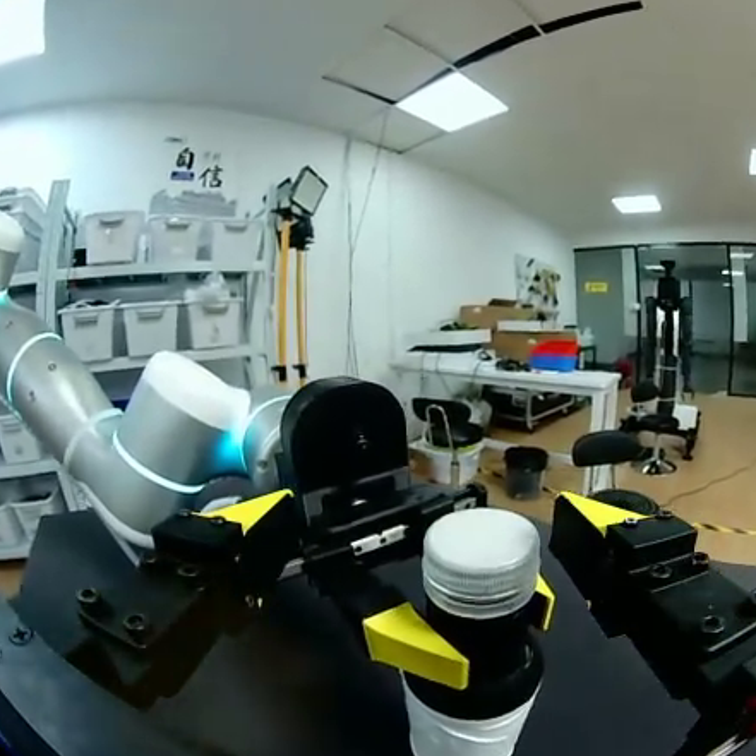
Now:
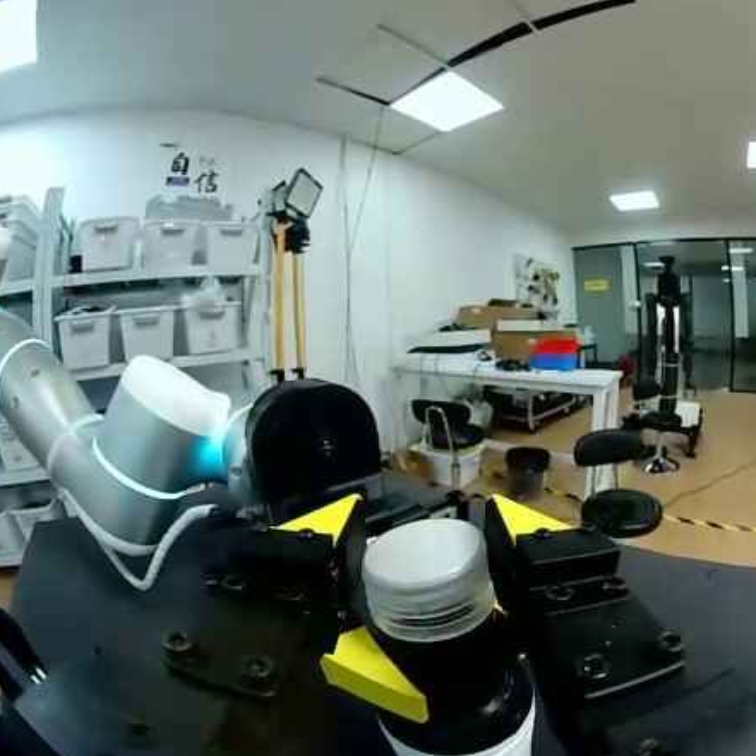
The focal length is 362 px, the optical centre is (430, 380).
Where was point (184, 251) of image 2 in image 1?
[189, 246]
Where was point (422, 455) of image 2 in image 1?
[421, 452]
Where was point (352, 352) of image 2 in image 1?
[353, 349]
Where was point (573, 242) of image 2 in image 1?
[574, 243]
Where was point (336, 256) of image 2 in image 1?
[339, 253]
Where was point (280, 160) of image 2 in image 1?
[285, 157]
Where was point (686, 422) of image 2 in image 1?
[683, 425]
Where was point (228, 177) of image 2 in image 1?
[233, 173]
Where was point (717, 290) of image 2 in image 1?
[717, 294]
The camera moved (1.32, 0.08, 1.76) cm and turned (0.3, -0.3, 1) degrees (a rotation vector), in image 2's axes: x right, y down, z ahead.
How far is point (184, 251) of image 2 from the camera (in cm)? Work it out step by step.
Match in image 1: (189, 246)
Lens distortion: too large to triangulate
Depth by eye: about 131.7 cm
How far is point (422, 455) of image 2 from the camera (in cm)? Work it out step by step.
Match in image 1: (421, 452)
Lens distortion: small
With the camera's turn undone = (421, 452) rotated by (-0.3, 0.3, -1) degrees = (424, 454)
Shift in x = 424 - 422 = 2 px, too small to triangulate
Depth by eye: about 213.6 cm
